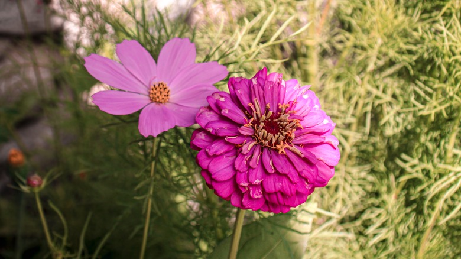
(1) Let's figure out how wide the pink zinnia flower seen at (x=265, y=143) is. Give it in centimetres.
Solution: 7.0 centimetres, roughly.
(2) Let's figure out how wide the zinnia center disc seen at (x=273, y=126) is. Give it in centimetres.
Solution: 2.5 centimetres, roughly.
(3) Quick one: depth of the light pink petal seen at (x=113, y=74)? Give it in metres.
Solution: Its depth is about 0.314 metres.
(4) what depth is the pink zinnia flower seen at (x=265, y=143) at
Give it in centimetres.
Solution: Depth: 29.4 centimetres.
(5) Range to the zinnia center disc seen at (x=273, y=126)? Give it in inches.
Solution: Somewhere near 11.8 inches.
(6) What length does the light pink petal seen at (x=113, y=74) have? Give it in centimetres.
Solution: Probably 3.6 centimetres.
